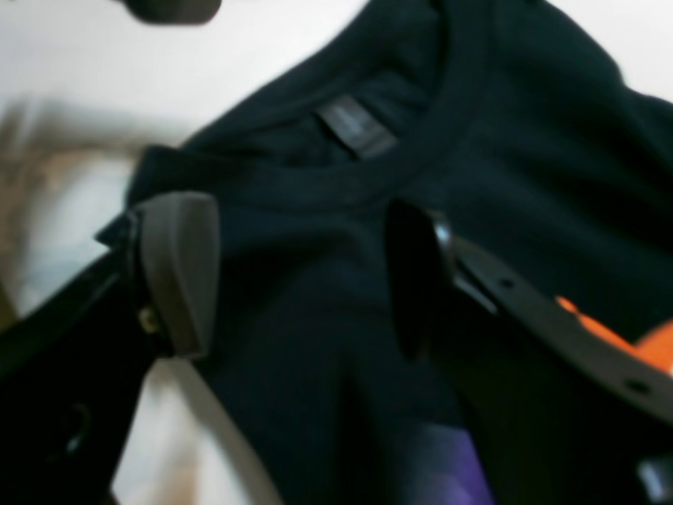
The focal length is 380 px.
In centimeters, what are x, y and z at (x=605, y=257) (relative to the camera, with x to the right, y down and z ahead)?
(13.8, 0.2, 21.2)

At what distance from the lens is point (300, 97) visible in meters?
0.216

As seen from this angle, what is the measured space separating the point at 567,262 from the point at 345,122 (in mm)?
139

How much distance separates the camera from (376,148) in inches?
8.42

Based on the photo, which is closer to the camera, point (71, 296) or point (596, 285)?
point (71, 296)

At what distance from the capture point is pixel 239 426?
6.86 inches

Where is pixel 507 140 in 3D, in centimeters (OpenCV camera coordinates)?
(9.5, -6.3, 22.6)

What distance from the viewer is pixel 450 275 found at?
80mm

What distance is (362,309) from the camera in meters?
0.191

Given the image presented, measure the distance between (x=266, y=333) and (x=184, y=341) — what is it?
103mm

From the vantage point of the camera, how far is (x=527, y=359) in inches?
2.59

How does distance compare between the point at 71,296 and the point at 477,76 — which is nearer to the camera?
the point at 71,296

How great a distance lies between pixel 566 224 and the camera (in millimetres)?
216

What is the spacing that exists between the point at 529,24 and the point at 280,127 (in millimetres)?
164

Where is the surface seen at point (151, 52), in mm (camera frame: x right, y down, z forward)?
(-115, -124, 228)

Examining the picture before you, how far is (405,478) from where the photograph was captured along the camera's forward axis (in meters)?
0.177

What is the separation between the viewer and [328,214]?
200 mm

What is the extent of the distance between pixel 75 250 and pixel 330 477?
17.2 cm

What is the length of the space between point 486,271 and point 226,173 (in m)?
0.151

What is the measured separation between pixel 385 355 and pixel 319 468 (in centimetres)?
5.9
